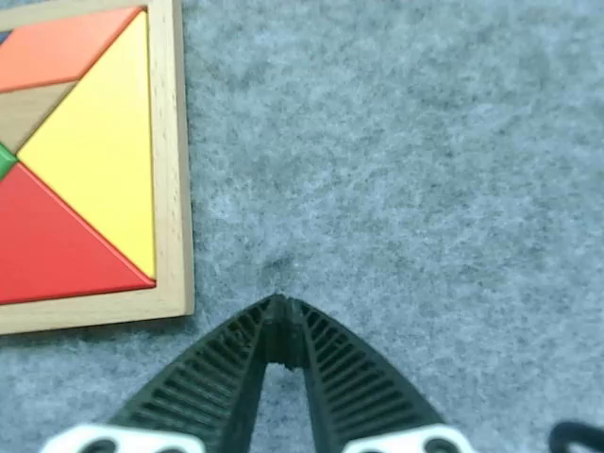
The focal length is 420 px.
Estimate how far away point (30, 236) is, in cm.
14.0
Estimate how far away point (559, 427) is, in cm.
12.0
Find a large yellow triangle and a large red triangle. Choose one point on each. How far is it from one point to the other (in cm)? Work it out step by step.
Large yellow triangle: pixel (89, 151), depth ≈ 14.3 cm
Large red triangle: pixel (53, 257), depth ≈ 13.8 cm
Offset across the image ≈ 3.6 cm
Depth offset = 14.3 - 13.8 = 0.5 cm
Total distance = sqrt(offset across the image^2 + depth offset^2) = sqrt(3.6^2 + 0.5^2) = 3.6 cm
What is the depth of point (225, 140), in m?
0.15
